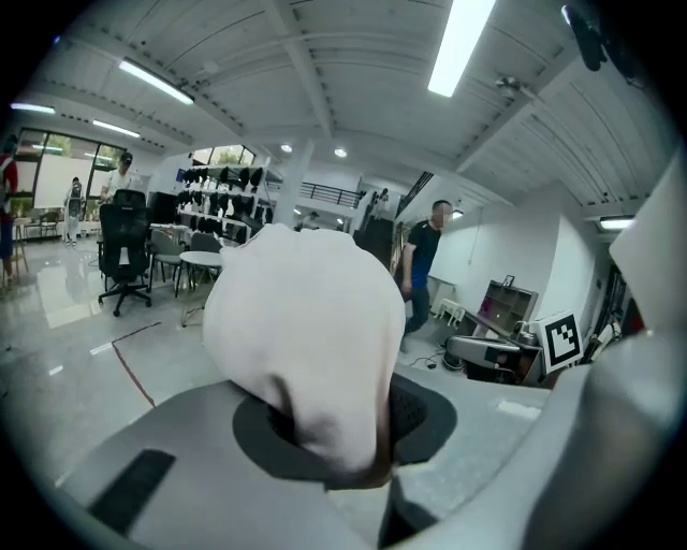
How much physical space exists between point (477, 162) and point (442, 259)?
2878 mm

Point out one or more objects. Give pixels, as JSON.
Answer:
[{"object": "cloth", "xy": [306, 334]}]

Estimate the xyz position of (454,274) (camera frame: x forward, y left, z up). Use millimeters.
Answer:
(3416, -2619, 16)

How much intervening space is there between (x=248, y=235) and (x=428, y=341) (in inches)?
127.63

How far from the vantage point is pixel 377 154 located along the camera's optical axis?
2.195 metres

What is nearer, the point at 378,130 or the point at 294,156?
the point at 378,130

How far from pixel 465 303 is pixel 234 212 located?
4.307 m

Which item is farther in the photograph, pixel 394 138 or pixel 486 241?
pixel 486 241

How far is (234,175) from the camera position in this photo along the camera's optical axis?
195.9 cm

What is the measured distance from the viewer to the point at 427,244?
1.438 meters

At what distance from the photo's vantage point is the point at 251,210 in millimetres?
1940

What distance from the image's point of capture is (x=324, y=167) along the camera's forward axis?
708.1cm

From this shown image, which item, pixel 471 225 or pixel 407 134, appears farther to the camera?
pixel 471 225

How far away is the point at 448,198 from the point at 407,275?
308.7 cm

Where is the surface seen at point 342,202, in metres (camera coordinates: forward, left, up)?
(7.472, 0.058, 3.533)

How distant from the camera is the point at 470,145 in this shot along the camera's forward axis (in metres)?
1.465

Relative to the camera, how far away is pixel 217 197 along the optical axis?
195.8 cm

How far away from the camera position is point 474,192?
2.459 metres
